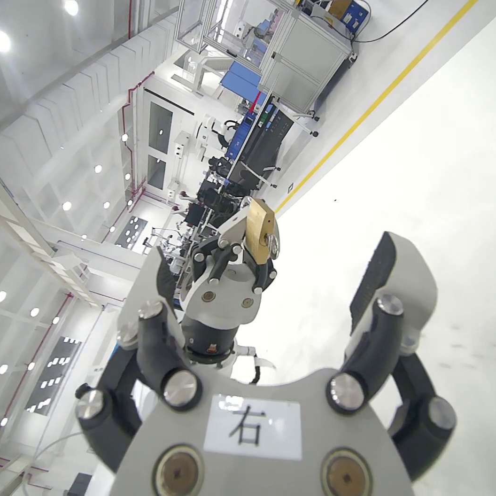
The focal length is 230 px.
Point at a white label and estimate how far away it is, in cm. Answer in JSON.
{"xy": [241, 426], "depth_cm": 6.0}
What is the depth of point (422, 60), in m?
1.56
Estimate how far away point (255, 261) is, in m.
0.22
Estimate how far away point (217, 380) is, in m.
0.07
